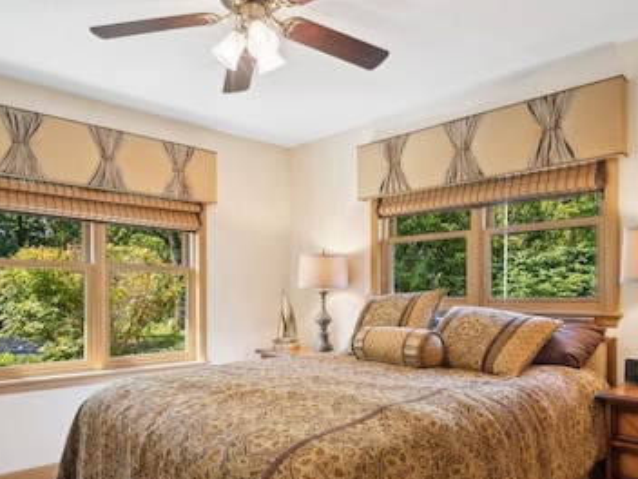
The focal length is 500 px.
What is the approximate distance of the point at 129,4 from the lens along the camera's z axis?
96.0 inches

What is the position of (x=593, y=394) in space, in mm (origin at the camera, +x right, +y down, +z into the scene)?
(1256, 721, 2320)

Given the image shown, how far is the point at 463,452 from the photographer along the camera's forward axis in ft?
5.07

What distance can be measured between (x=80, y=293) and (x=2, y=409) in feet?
2.93

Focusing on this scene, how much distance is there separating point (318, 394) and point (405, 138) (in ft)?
8.04

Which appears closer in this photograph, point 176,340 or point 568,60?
point 568,60

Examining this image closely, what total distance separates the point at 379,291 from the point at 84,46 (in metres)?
2.52

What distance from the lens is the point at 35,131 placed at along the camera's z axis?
3138 millimetres

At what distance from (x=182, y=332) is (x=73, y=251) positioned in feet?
3.44

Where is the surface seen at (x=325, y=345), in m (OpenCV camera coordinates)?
(0.04, 0.85, 3.91)

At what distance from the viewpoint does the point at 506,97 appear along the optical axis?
3.34 metres

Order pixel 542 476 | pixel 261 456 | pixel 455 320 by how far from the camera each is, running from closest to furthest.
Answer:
pixel 261 456
pixel 542 476
pixel 455 320

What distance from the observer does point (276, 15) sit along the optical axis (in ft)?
8.43

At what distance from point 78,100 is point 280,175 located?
1.79 metres

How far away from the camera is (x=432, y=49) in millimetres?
2964

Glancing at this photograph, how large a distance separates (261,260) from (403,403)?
114 inches

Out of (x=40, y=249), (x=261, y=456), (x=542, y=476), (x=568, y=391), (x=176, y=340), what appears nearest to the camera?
(x=261, y=456)

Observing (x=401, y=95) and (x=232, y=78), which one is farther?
(x=401, y=95)

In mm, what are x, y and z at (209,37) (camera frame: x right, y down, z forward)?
(-586, -1045, 2756)

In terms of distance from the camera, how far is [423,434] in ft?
4.83

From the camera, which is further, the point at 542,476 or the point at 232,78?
the point at 232,78

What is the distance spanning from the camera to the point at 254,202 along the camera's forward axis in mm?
4414

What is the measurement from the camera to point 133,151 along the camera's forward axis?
3606 millimetres
